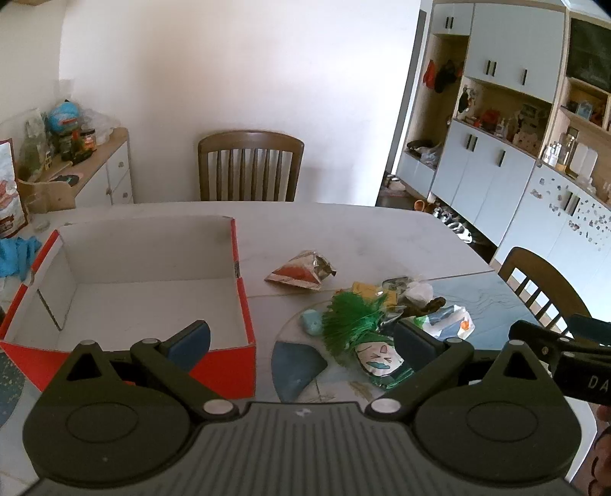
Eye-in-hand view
The depth of the spot at <311, 78> exceeds that of the spot at <482, 325> by six hundred forty-eight millimetres.
In this photo, of the spot at <354, 167> and the spot at <412, 310>, the more distant one is the spot at <354, 167>.
In this image, the depth of the spot at <289, 320> is roughly three hundred eighty-seven millimetres.
The camera is separated from the spot at <314, 41> by nine hundred sixty-four millimetres.
